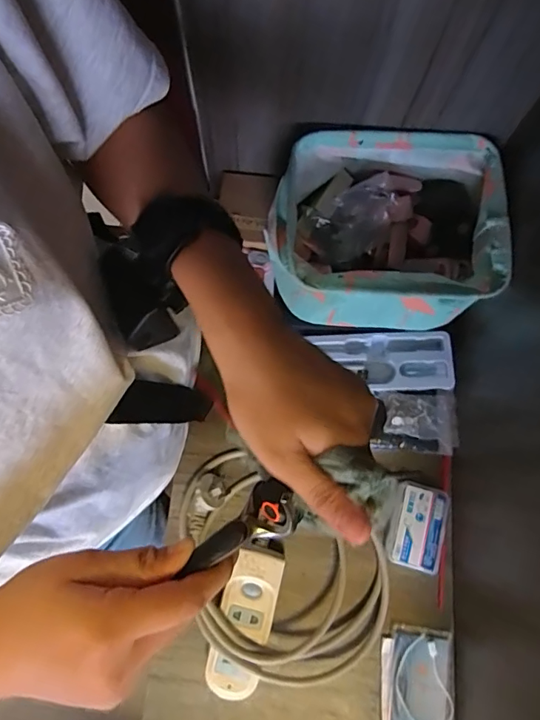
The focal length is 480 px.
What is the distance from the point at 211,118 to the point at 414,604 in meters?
0.53

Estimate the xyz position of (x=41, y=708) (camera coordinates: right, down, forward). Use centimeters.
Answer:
(-50.3, 76.6, 108.2)

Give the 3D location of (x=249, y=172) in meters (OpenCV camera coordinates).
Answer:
(-0.023, -0.214, 0.533)

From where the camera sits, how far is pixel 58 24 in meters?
0.21

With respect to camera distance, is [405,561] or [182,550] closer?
[182,550]

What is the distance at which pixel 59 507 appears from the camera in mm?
328

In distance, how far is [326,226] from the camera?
1.537ft

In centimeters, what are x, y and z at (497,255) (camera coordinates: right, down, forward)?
(20.6, -9.5, 42.8)

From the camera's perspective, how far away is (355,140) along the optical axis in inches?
17.95

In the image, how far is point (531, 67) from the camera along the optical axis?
37.7cm

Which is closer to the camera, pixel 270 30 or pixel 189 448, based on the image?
pixel 270 30

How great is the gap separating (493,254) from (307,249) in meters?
0.18

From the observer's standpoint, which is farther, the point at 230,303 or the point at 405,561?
the point at 405,561

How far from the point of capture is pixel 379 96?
0.42 metres

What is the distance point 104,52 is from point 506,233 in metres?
0.36

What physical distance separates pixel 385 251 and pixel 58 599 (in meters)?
0.43

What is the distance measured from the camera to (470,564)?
478mm

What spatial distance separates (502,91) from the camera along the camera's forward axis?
404 millimetres

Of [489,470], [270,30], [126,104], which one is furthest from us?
[489,470]

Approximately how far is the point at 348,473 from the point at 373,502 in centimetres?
1.9

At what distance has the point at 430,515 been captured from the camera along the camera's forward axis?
19.48 inches

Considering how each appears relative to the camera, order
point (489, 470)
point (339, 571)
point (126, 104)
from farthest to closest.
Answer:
1. point (339, 571)
2. point (489, 470)
3. point (126, 104)

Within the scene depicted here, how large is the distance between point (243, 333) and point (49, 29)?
0.17 m
